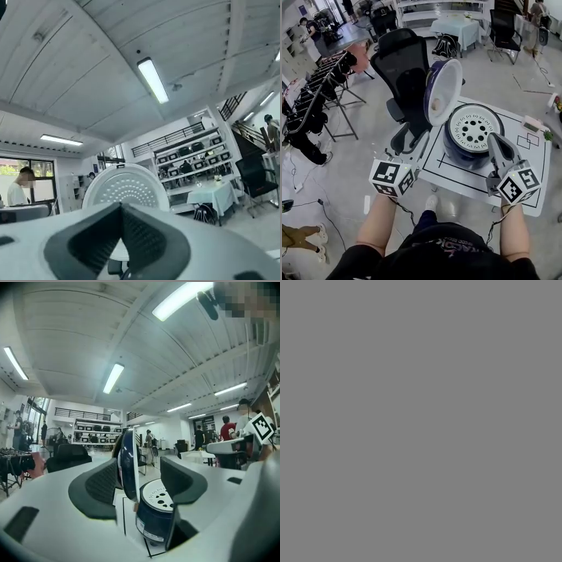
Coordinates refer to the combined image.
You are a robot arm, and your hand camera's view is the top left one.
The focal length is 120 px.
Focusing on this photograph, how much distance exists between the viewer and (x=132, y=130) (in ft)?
13.443

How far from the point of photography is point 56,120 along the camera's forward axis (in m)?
2.325

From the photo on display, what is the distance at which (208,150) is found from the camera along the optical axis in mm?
2924

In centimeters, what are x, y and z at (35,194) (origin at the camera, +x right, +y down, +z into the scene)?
(-338.0, 179.0, 285.5)

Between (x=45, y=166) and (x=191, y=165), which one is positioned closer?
(x=191, y=165)

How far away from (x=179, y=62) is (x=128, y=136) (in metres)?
2.762

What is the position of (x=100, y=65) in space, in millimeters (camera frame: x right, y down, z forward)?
(-552, -1120, 1586)

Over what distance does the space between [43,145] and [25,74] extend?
2.766 m

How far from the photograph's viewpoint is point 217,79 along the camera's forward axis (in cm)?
268.7

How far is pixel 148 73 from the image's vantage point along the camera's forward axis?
159.6 centimetres

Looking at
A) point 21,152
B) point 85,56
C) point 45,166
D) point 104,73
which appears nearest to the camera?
point 85,56

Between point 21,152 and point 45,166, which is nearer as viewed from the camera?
point 21,152

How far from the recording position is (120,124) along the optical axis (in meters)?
3.514

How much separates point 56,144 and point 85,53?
123.74 inches

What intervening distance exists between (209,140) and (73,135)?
3784 mm

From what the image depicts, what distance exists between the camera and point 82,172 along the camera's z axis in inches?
169.71

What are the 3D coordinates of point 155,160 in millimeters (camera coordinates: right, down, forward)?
(436, 588, 3419)

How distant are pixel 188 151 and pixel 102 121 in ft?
7.716

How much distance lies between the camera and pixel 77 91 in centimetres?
186.2

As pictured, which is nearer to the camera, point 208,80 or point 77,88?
point 77,88

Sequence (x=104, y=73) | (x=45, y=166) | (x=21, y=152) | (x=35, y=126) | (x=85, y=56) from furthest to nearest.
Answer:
(x=45, y=166) → (x=21, y=152) → (x=35, y=126) → (x=104, y=73) → (x=85, y=56)

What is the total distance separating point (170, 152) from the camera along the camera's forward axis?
317.3 cm

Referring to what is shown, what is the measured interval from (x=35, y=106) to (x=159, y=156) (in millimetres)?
3128
